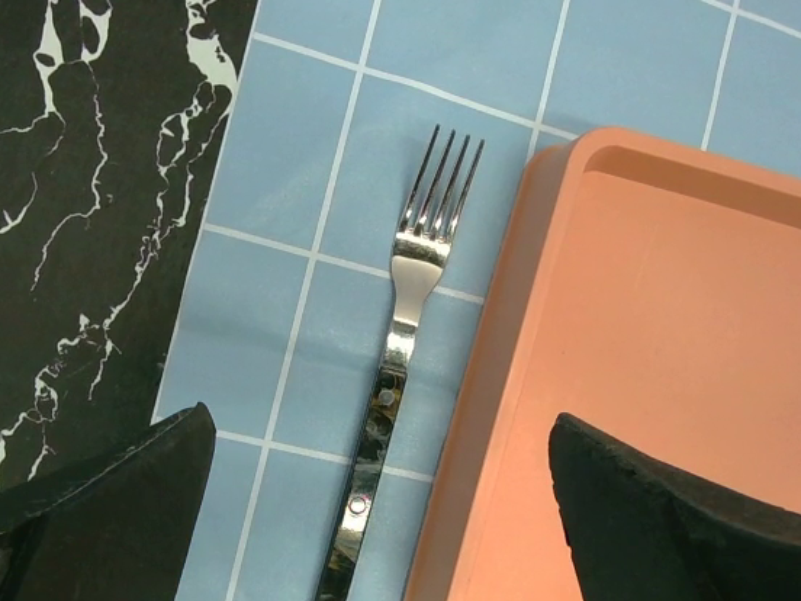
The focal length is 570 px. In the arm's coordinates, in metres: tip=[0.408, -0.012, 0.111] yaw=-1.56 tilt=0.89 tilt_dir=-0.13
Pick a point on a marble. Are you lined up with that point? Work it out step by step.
Marble: pixel (80, 112)
Where the gripper would land, going straight down: (343, 398)
Gap right in the picture: about -0.106 m
Gap up in the picture: about 0.114 m
Picture right, in the arm's axes = (cos(yaw), sin(yaw)) = (cos(-1.56), sin(-1.56)) = (0.011, -1.000)
Picture up, in the arm's axes = (-sin(yaw), cos(yaw)) = (1.000, 0.011)
Move = gap right * picture right + gap up * picture up = -0.106 * (0.011, -1.000) + 0.114 * (1.000, 0.011) = (0.113, 0.107) m
Goal = tip + move = (0.408, -0.012) + (0.113, 0.107) = (0.521, 0.095) m
Length of the move = sqrt(0.113^2 + 0.107^2) = 0.156 m
Lined up (within 0.02 m)? 0.156 >= 0.02, so no
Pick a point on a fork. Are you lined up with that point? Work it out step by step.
Fork: pixel (425, 232)
Where the gripper would land, going straight down: (343, 398)
Gap right in the picture: about 0.035 m
Gap up in the picture: about 0.071 m
Picture right, in the arm's axes = (cos(yaw), sin(yaw)) = (cos(-1.56), sin(-1.56)) = (0.011, -1.000)
Picture up, in the arm's axes = (-sin(yaw), cos(yaw)) = (1.000, 0.011)
Move = gap right * picture right + gap up * picture up = 0.035 * (0.011, -1.000) + 0.071 * (1.000, 0.011) = (0.071, -0.034) m
Goal = tip + move = (0.408, -0.012) + (0.071, -0.034) = (0.479, -0.046) m
Length of the move = sqrt(0.071^2 + (-0.034)^2) = 0.079 m
Lined up (within 0.02 m)? 0.079 >= 0.02, so no
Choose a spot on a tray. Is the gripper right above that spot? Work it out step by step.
Tray: pixel (674, 305)
Where the gripper would land, going straight down: (343, 398)
Gap right in the picture: about 0.143 m
Gap up in the picture: about 0.041 m
Picture right, in the arm's axes = (cos(yaw), sin(yaw)) = (cos(-1.56), sin(-1.56)) = (0.011, -1.000)
Picture up, in the arm's axes = (-sin(yaw), cos(yaw)) = (1.000, 0.011)
Move = gap right * picture right + gap up * picture up = 0.143 * (0.011, -1.000) + 0.041 * (1.000, 0.011) = (0.043, -0.143) m
Goal = tip + move = (0.408, -0.012) + (0.043, -0.143) = (0.451, -0.155) m
Length of the move = sqrt(0.043^2 + (-0.143)^2) = 0.149 m
Lined up (within 0.02 m)? 0.149 >= 0.02, so no
